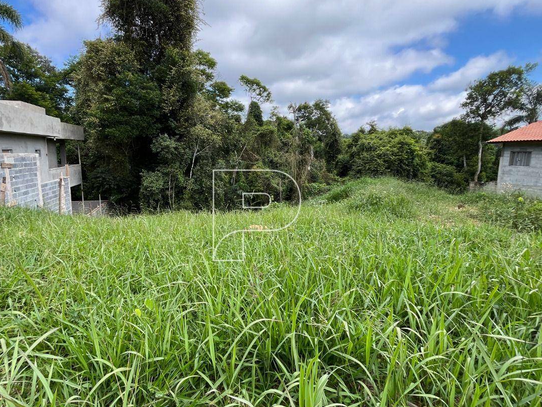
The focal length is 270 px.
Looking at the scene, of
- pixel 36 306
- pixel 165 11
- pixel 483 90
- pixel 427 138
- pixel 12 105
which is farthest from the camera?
pixel 427 138

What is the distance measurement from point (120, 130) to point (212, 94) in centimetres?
743

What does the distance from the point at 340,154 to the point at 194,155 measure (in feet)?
43.0

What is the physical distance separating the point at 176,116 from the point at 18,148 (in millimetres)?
5601

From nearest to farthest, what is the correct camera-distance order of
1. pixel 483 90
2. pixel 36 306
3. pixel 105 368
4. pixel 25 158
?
pixel 105 368 < pixel 36 306 < pixel 25 158 < pixel 483 90

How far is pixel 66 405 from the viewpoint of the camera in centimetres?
95

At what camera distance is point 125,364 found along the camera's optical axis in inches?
46.9

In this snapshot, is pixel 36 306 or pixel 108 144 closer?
pixel 36 306

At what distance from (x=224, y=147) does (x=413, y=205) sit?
7.48m

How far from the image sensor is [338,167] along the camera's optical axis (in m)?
20.7

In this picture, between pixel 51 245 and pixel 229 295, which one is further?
pixel 51 245

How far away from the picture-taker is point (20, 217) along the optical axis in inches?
132

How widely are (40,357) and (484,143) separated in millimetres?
21043

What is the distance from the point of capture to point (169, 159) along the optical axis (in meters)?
10.3

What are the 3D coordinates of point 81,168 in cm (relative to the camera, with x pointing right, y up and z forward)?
(-1088, 199, 1409)

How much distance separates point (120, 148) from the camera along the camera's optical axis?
10.8 m

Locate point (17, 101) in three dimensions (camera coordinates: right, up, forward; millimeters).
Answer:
(-8563, 3427, 7932)

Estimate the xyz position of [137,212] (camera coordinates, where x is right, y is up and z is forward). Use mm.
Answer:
(-6339, -417, 11998)

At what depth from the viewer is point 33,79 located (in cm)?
1663

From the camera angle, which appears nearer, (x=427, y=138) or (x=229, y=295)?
(x=229, y=295)

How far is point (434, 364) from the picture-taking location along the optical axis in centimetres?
123

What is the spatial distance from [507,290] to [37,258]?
3320 millimetres

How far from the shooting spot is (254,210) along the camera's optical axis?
636 centimetres
